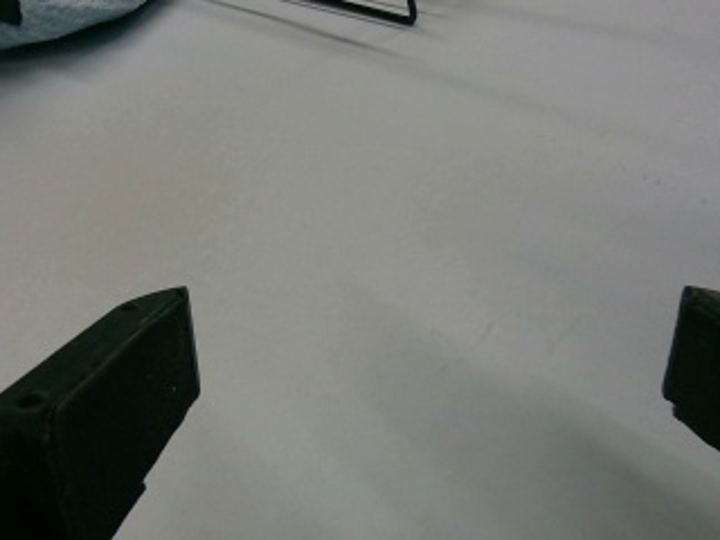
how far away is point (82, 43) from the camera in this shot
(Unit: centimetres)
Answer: About 36.3 centimetres.
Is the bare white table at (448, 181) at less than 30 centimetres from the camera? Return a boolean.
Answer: True
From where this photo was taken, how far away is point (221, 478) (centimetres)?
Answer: About 14.1 centimetres.
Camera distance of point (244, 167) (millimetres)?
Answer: About 225 millimetres.
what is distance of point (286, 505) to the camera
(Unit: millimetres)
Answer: About 132 millimetres.
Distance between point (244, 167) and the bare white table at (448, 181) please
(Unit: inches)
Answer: About 3.8 inches.
